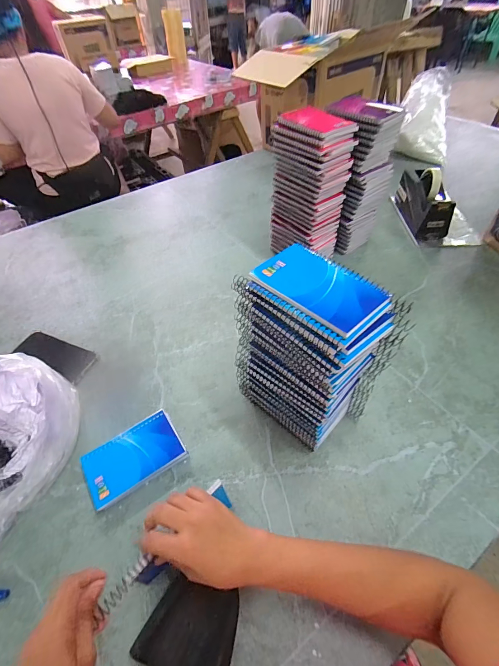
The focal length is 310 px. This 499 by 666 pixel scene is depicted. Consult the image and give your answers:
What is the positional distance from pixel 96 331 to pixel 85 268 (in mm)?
256

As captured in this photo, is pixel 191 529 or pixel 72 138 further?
pixel 72 138

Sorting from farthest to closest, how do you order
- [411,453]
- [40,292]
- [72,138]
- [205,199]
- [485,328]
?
[72,138]
[205,199]
[40,292]
[485,328]
[411,453]

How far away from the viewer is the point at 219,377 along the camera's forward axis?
0.555 metres

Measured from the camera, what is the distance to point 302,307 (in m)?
0.310

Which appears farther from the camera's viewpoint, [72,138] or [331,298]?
[72,138]

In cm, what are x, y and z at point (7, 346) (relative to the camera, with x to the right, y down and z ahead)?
(-49.2, 2.7, 63.2)

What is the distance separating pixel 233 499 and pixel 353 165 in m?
0.641

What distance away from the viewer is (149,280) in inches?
29.63

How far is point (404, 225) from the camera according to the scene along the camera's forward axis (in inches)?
32.73

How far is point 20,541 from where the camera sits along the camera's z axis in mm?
415

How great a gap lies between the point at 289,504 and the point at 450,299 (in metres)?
0.519

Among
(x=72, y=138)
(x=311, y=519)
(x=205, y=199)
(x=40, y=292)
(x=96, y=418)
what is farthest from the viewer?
(x=72, y=138)

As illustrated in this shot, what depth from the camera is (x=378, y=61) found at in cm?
103.6

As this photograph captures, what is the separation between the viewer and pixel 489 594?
0.898 ft

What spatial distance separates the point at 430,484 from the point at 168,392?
422 mm

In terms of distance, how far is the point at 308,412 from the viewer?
0.404 m

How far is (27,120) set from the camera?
1268mm

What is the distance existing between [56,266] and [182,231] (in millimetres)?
344

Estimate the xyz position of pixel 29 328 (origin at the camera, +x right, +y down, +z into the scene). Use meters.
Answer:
(-0.473, -0.010, 0.668)

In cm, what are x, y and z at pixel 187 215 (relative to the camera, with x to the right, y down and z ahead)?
(-18.8, -35.5, 94.0)

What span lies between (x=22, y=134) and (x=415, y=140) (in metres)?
1.555

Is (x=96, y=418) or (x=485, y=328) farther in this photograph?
(x=485, y=328)
